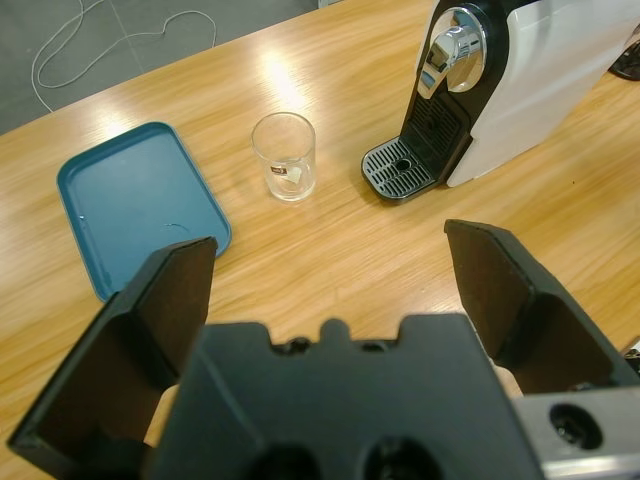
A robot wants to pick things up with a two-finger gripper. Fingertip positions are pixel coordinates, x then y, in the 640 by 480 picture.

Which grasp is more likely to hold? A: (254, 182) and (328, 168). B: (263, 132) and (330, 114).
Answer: A

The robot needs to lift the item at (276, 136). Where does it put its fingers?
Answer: [[248, 157], [322, 145]]

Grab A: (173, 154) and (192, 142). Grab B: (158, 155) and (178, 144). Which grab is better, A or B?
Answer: A

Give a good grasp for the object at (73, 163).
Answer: [[116, 130], [125, 155]]

